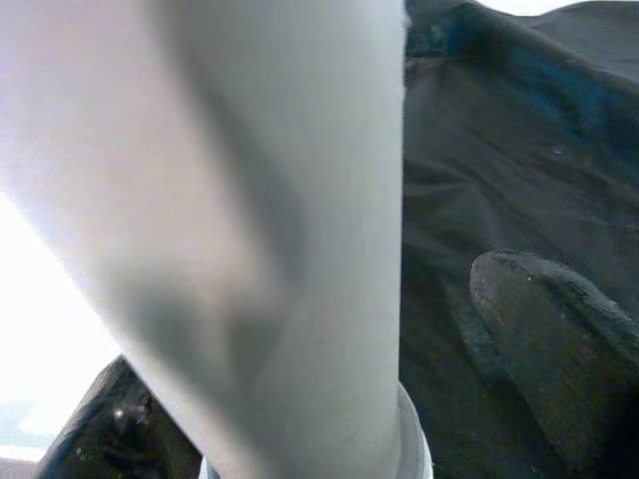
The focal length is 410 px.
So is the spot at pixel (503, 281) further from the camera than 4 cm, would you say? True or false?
True.
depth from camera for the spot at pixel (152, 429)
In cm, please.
6.9 cm.
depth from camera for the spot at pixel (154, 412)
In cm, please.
7.1 cm.
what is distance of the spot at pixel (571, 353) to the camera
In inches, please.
2.7 in.
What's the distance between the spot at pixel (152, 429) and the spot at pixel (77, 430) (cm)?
1.2 cm.
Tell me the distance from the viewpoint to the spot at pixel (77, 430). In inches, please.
2.4 in.
